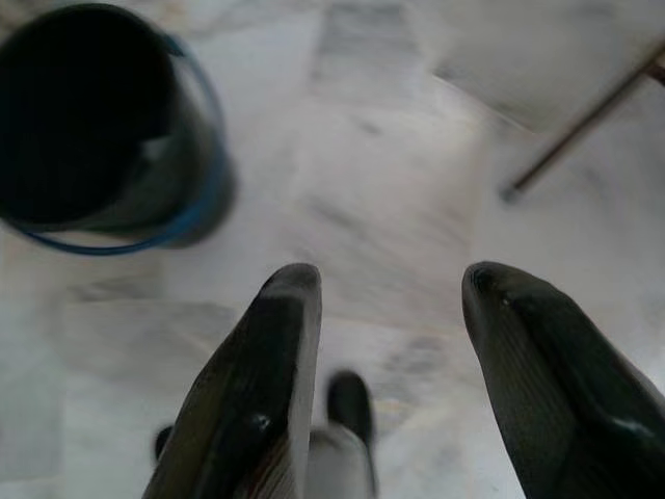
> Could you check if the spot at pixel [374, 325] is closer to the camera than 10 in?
no
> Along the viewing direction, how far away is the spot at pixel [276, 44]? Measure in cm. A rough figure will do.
83 cm
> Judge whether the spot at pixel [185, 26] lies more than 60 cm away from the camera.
yes
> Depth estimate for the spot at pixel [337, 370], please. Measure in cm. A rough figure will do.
68 cm
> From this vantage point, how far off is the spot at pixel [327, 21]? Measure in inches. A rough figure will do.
33 in
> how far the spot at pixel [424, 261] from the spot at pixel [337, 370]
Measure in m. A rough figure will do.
0.23 m
